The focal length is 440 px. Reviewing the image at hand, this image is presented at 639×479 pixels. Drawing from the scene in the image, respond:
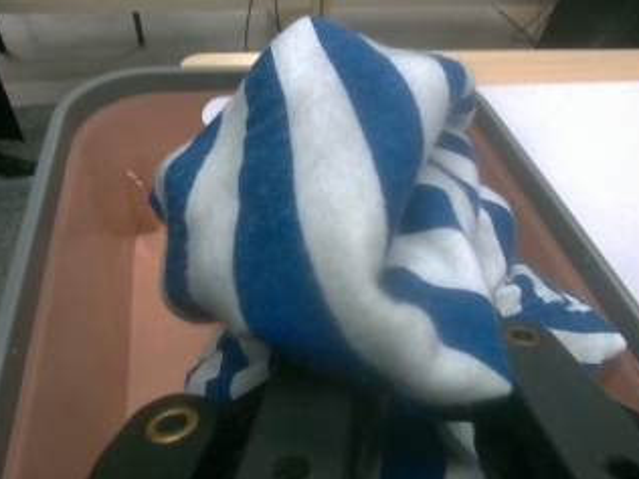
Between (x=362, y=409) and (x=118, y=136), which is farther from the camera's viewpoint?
(x=118, y=136)

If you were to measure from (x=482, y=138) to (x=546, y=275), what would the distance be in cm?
7.8

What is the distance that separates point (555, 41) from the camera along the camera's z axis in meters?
1.418

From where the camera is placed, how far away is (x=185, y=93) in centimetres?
21.5

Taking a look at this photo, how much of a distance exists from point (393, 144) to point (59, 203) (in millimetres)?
140

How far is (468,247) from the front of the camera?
0.248ft

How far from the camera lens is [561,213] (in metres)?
0.170

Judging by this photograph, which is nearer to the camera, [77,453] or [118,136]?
[77,453]

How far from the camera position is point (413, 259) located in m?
0.073

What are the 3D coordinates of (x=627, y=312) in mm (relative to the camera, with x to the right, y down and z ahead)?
(106, 25, 142)

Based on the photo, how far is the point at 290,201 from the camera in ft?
0.204

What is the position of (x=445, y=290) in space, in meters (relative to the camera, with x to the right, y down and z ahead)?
(0.021, 0.008, 0.070)

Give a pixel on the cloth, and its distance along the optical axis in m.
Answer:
(350,211), 0.060 m

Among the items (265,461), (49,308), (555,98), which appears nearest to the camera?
(265,461)

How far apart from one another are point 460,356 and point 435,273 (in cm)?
1.4

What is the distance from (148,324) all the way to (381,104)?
0.611 feet

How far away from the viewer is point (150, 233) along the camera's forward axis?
0.818ft

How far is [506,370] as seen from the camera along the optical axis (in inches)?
2.55
